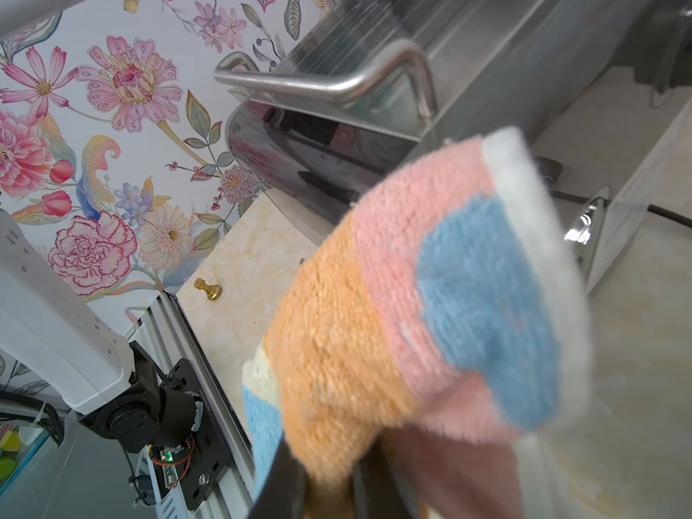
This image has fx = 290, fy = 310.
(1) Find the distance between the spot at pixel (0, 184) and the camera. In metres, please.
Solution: 0.411 metres.
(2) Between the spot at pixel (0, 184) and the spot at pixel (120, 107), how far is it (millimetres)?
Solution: 212 millimetres.
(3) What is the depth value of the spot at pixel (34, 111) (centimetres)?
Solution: 40.9 centimetres.
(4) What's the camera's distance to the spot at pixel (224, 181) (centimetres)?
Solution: 64.3 centimetres.
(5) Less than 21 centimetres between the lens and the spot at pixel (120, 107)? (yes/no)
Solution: No.
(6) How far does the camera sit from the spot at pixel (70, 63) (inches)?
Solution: 16.4 inches.
